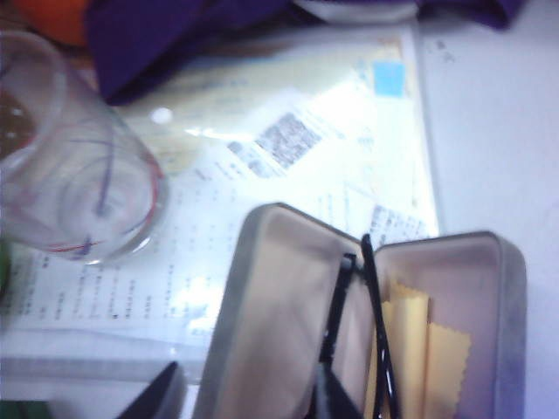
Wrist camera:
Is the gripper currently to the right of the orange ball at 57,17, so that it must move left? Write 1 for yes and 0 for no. 1
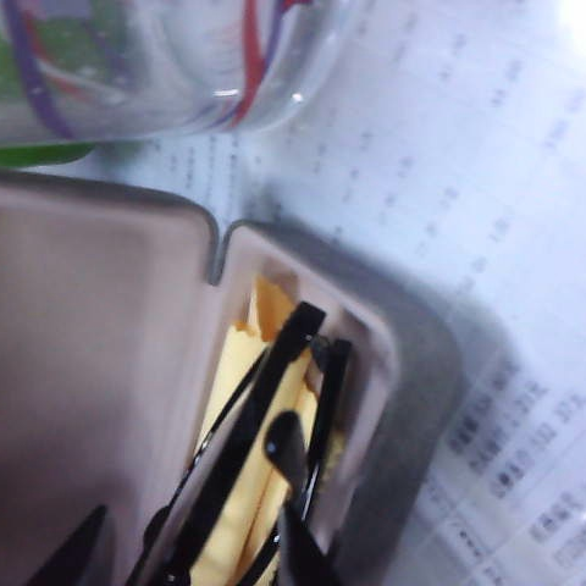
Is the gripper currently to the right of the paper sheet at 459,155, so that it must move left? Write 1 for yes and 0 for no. 0
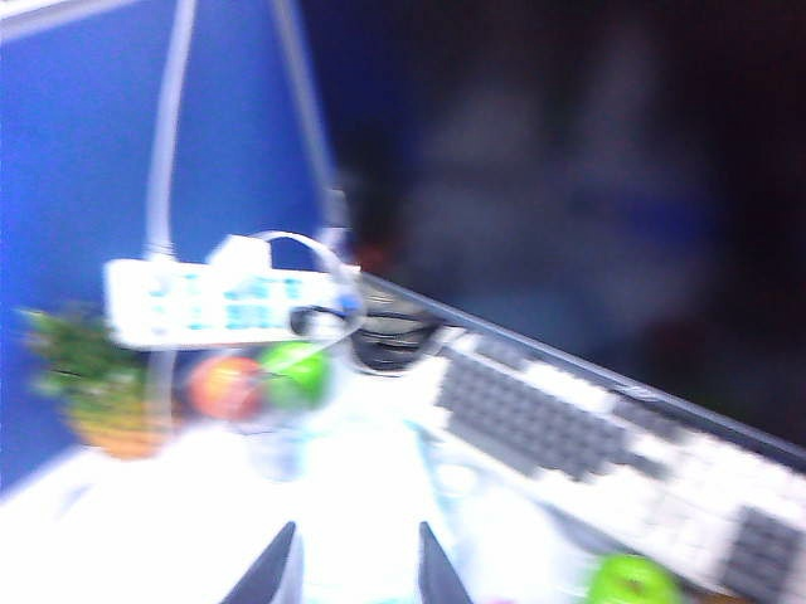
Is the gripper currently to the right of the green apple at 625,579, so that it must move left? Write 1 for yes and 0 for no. 0
